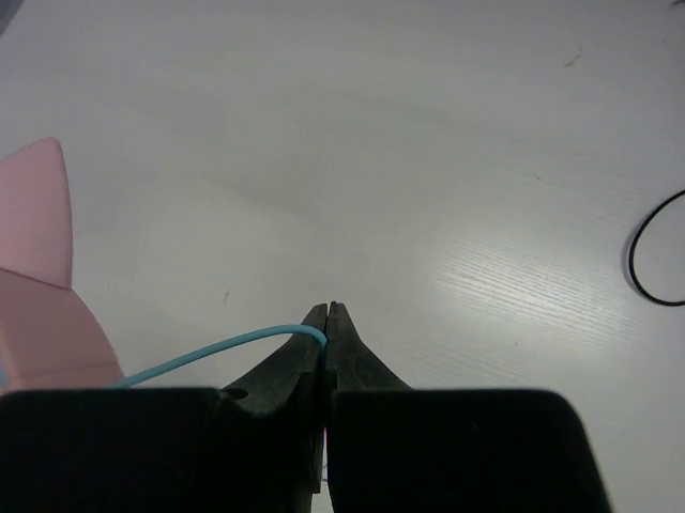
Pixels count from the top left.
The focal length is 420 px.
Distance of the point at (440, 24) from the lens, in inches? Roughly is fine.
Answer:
around 17 in
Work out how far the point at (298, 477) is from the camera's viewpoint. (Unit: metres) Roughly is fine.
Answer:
around 0.06 m
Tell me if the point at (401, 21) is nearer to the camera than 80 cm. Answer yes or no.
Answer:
yes
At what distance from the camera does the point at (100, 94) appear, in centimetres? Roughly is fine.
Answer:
around 47 cm
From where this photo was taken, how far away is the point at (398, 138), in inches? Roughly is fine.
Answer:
around 16 in
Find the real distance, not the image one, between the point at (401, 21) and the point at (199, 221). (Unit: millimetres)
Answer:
around 290 mm
